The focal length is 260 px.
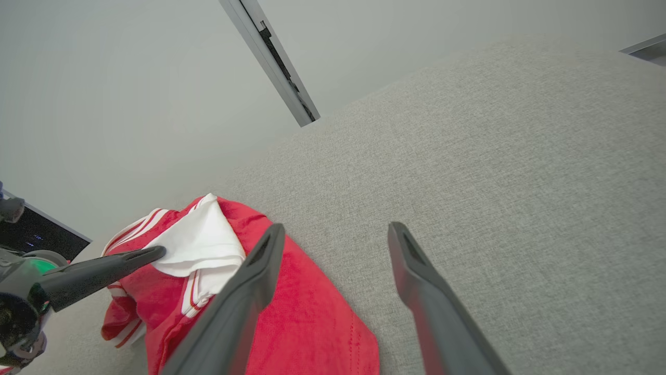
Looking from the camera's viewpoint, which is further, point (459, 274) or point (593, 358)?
point (459, 274)

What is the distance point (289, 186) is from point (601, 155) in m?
0.281

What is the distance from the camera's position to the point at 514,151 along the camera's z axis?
0.205m

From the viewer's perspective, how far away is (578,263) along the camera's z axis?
140mm

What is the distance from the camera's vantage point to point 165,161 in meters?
0.782

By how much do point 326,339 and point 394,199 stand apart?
0.126m

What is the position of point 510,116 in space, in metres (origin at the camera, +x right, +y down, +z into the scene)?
(0.165, -0.084, 0.233)

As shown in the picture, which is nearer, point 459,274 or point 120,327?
point 459,274

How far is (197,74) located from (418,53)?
548mm

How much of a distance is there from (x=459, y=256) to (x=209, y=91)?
711mm

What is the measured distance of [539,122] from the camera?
21.4cm

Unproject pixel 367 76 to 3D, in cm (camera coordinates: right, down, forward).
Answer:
(9.0, -34.0, 66.2)

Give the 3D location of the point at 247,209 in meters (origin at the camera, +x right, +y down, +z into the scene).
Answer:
(-0.097, 0.002, 0.293)

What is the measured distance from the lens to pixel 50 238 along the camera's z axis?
137.1cm

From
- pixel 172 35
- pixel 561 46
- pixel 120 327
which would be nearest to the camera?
pixel 120 327

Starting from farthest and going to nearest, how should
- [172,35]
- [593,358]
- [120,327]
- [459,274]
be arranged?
[172,35] > [120,327] > [459,274] > [593,358]

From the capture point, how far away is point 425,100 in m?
0.313

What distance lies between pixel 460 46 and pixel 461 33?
26 millimetres

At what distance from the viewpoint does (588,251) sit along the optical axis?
141 mm

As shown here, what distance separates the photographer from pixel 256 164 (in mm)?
412

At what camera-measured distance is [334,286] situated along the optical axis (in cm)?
19.0

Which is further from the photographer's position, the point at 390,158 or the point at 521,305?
the point at 390,158

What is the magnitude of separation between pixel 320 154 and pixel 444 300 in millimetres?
287
